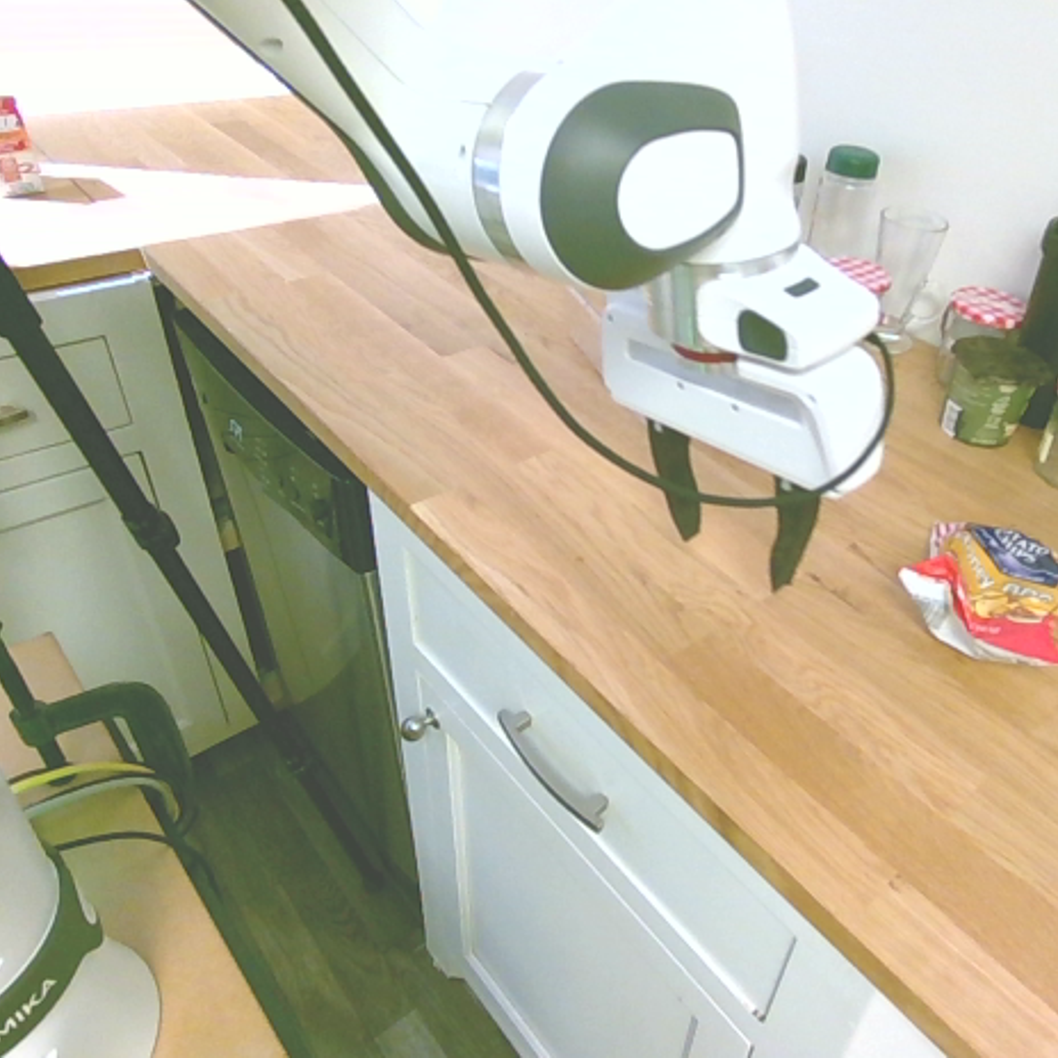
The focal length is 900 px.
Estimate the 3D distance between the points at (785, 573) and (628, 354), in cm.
17.0
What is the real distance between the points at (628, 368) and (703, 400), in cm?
6.7
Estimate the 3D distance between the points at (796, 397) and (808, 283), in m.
0.059
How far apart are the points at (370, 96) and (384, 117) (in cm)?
1.1
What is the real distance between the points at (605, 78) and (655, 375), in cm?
21.6
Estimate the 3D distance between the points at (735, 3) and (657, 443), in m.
0.274
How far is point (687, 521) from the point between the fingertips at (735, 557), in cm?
4.3
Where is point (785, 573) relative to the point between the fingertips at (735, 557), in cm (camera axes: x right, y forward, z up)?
2.8, -4.3, -0.8
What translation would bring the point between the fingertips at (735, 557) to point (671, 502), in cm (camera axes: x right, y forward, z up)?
-4.3, 0.8, 3.7
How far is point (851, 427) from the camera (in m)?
0.467
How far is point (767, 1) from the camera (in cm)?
40.2
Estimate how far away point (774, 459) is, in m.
0.509
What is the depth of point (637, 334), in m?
0.552
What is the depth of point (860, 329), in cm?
45.9
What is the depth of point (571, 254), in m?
0.377
